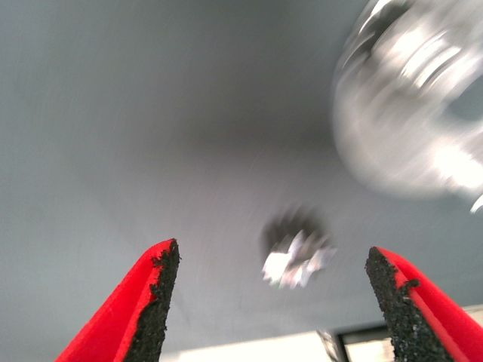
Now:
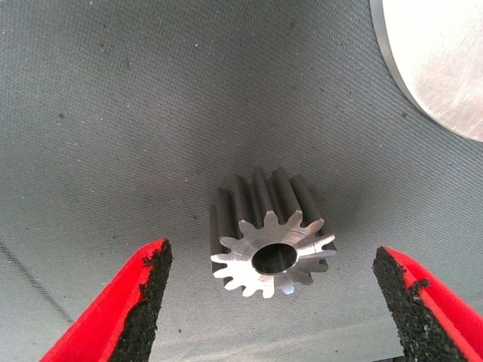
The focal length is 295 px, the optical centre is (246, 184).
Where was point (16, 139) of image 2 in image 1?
[165, 215]
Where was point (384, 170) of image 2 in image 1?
[366, 215]
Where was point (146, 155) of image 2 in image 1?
[228, 218]
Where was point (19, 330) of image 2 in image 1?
hidden
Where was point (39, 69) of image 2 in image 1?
[180, 186]
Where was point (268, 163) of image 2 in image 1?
[295, 217]
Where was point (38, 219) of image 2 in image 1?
hidden
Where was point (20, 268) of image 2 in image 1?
hidden
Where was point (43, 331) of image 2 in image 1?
hidden
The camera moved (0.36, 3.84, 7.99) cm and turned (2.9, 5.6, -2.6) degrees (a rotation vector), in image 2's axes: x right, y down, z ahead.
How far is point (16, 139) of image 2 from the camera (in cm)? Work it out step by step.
In image 1: (165, 215)
Lens distortion: small
Without the rotation = (165, 215) rotated by (-2.9, -5.6, 2.6) degrees = (131, 227)
Shift in x = 131 - 16 = 115 px
Pixels from centre = 131 - 246 = -115 px
Depth = (focal length × move right - pixels from centre × move ahead) / shift = (295 × 0.36 - (-115) × 7.99) / 115 = (106.2 - (-918.85)) / 115 = 1025.05 / 115 = 8.9 cm
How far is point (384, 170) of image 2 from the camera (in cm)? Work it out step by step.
In image 1: (366, 215)
Lens distortion: small
Without the rotation = (366, 215) rotated by (-2.9, -5.6, 2.6) degrees = (332, 234)
Shift in y = 234 - 170 = 64 px
Pixels from centre = 234 - 184 = 50 px
Depth = (focal length × move down - pixels from centre × move ahead) / shift = (295 × 3.84 - 50 × 7.99) / 64 = (1132.8 - 399.5) / 64 = 733.3 / 64 = 11.5 cm
